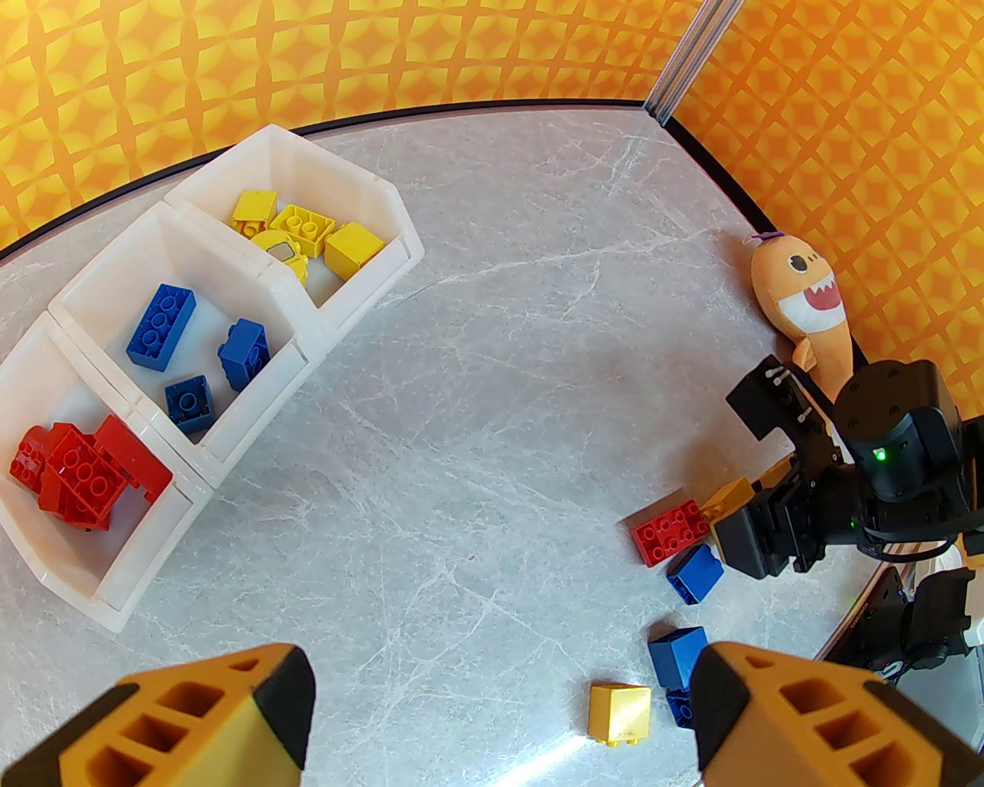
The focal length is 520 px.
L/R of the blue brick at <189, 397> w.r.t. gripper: left
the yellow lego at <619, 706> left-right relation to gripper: right
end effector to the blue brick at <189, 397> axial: 22.6 centimeters
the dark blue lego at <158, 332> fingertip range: 34.8 centimeters
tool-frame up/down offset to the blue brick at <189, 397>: down by 4.9 centimeters
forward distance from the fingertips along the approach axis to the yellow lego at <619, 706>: 10.4 centimeters
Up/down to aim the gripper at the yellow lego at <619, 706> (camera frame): down
